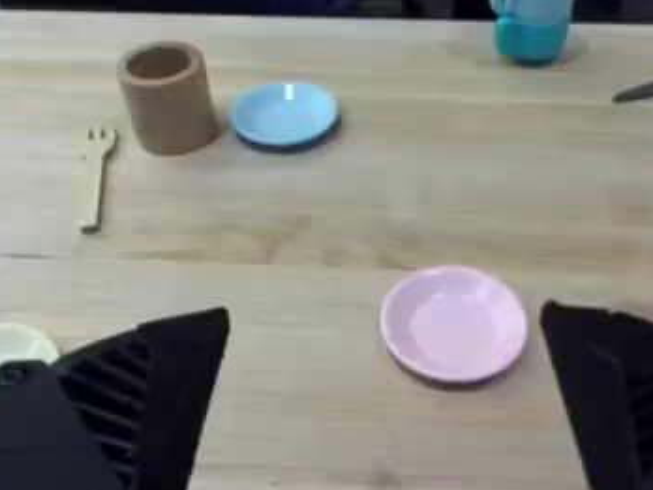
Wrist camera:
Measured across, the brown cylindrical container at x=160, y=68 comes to 6cm.
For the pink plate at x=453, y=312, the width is 8cm.
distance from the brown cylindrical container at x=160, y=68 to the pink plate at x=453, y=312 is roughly 28cm
